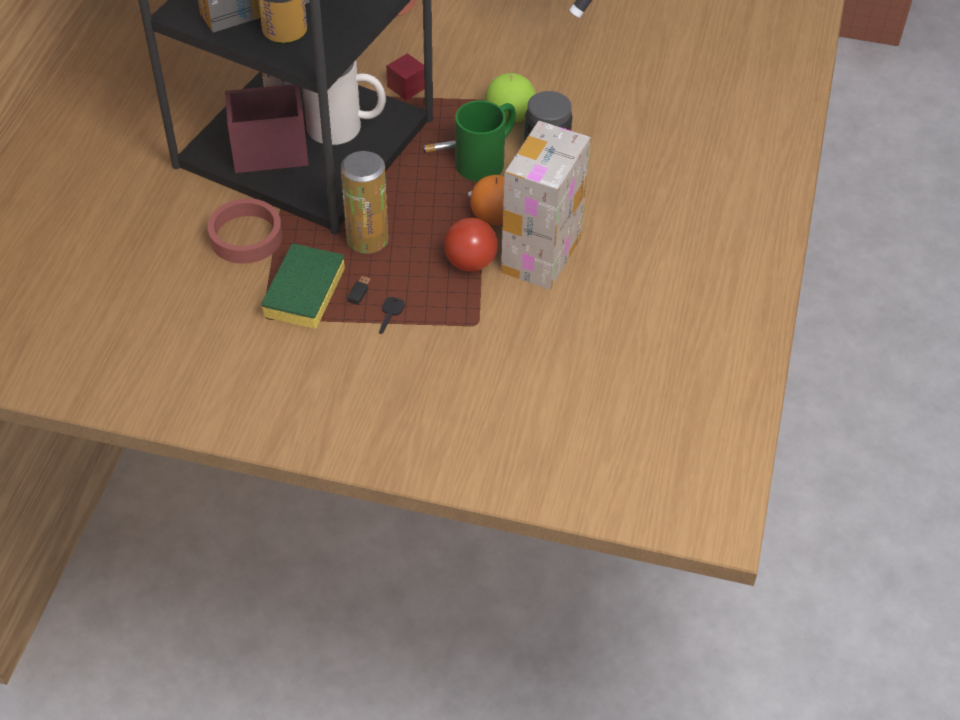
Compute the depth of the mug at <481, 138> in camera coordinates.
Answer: 1.88 m
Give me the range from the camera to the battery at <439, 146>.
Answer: 1.96 m
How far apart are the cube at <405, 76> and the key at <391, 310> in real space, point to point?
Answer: 0.40 m
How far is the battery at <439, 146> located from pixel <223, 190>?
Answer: 0.29 m
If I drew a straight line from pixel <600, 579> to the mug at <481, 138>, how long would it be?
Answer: 0.89 m
